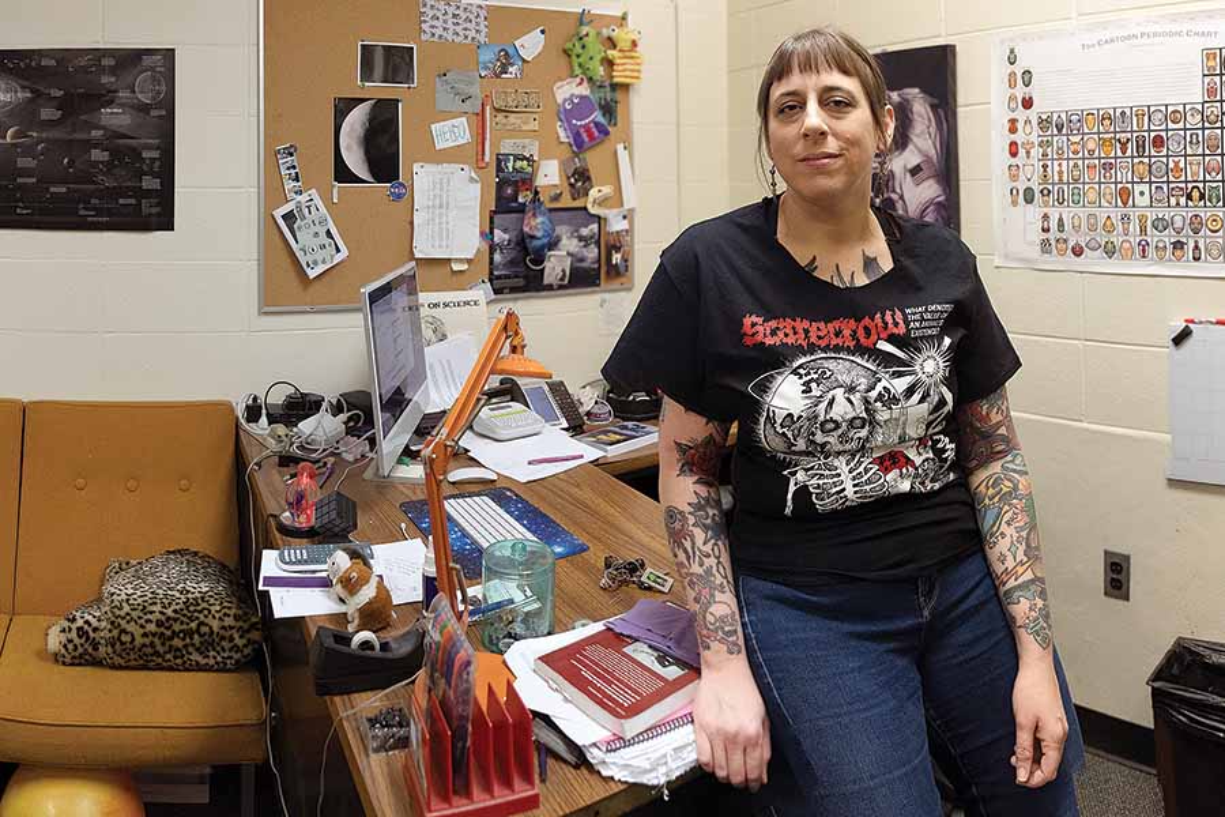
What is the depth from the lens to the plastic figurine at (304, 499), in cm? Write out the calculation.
Edges: (307, 462), (297, 527)
Actual size across the line of sight ≈ 12.7 cm
Size in pixels = √((307 − 297)² + (527 − 462)²) = 66 px
Focal length ≈ 1030 px
Depth = focal length × actual size ÷ size in pixels = 1030 × 12.7 ÷ 66 = 198.2 cm
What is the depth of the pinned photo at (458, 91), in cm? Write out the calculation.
Edges: (434, 94), (481, 94)
Actual size across the line of sight ≈ 13.3 cm
Size in pixels = 481 − 434 = 47 px
Depth = focal length × actual size ÷ size in pixels = 1030 × 13.3 ÷ 47 = 291.5 cm
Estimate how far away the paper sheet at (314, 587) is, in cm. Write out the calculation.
Edges: (258, 584), (423, 572)
Actual size across the line of sight ≈ 27.4 cm
Size in pixels = √((423 − 258)² + (584 − 572)²) = 165 px
Depth = focal length × actual size ÷ size in pixels = 1030 × 27.4 ÷ 165 = 171.0 cm
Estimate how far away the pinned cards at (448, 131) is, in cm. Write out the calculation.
Edges: (432, 137), (470, 128)
Actual size across the line of sight ≈ 11.2 cm
Size in pixels = √((470 − 432)² + (137 − 128)²) = 39 px
Depth = focal length × actual size ÷ size in pixels = 1030 × 11.2 ÷ 39 = 295.8 cm
